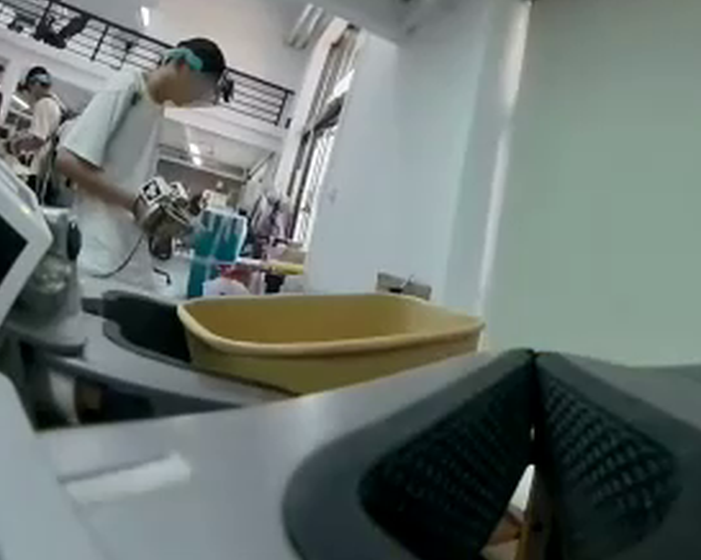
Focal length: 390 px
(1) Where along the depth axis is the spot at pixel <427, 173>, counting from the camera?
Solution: about 1.93 meters
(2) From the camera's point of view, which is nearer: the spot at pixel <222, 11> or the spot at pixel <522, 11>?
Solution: the spot at pixel <522, 11>
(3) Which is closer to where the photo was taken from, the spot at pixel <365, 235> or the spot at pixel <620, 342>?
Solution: the spot at pixel <620, 342>
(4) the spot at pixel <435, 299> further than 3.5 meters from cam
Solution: no
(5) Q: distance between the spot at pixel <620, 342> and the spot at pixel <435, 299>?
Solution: about 0.83 meters
